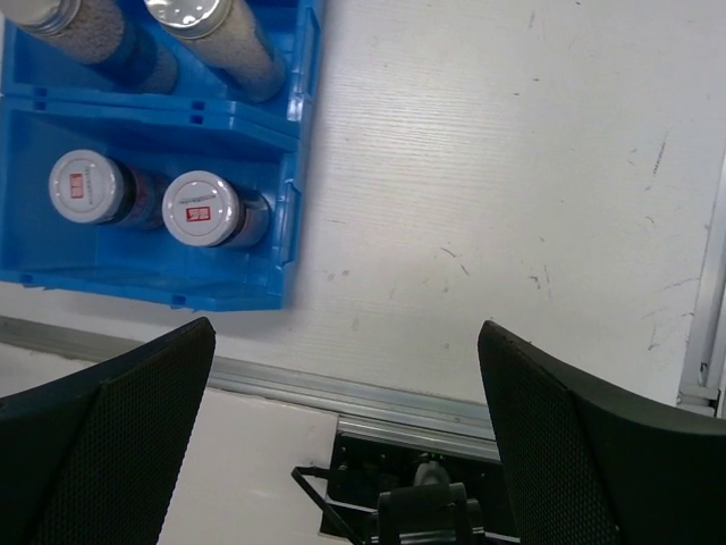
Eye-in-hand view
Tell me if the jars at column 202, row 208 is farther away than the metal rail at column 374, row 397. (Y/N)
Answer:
N.
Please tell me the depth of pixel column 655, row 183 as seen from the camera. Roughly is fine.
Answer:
Approx. 16 in.
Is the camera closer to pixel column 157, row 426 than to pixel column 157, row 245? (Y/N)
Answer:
Y.
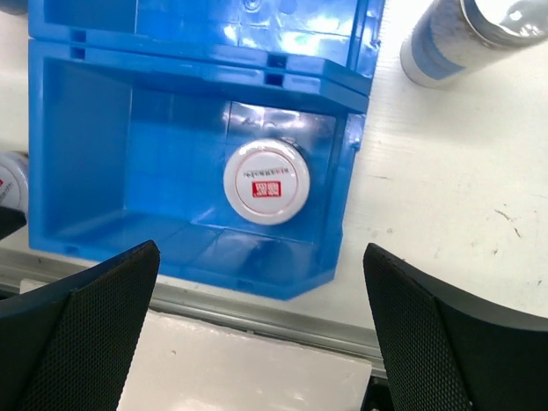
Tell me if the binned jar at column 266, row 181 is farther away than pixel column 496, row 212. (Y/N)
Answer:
N.
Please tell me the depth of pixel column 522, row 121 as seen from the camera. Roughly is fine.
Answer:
Approx. 12 in.
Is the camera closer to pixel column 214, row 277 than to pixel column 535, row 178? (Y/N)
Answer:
Y.
